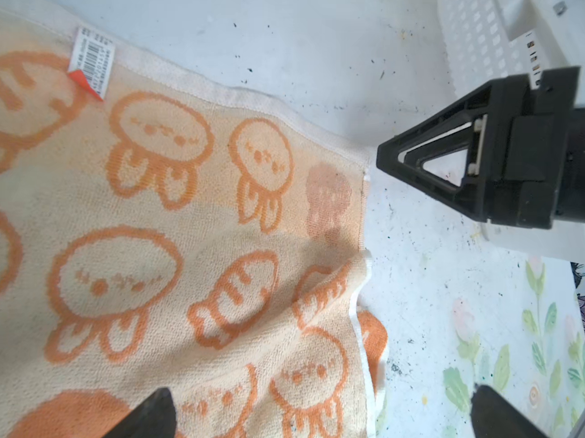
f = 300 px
the move, not forward, that aims the claw at the barcode tag near [89, 69] in inches? Use a full sentence.
Answer:
Relative to where the gripper currently aims, the barcode tag near [89, 69] lies 4.6 in to the left and 3.5 in up.
By how much should the gripper move forward to bring its tips level with the barcode tag near [89, 69] in inches? Use a full sentence.
Answer:
Along the gripper's pointing direction, the barcode tag near [89, 69] lies ahead of the fingertips by 4.4 in.
